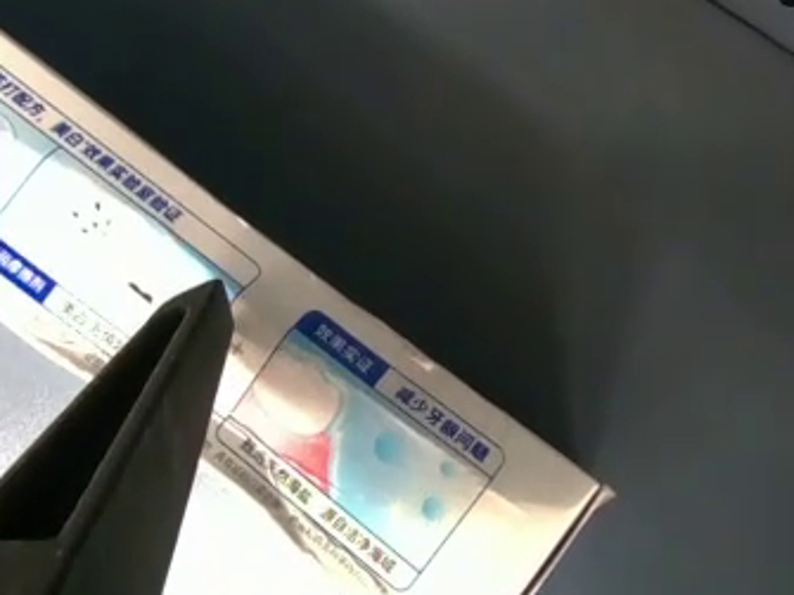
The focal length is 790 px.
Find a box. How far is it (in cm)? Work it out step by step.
Position in the image: (406, 487)
Endpoints: (50, 356), (184, 178)
Size in pixels = √((184 − 50)² + (356 − 178)²) = 223 px
True size ≈ 3.9 cm
Distance = focal length × true size / size in pixels = 790 × 3.9 / 223 = 13.8 cm
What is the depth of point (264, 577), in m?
0.175
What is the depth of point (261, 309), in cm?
13.8
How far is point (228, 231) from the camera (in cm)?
14.2
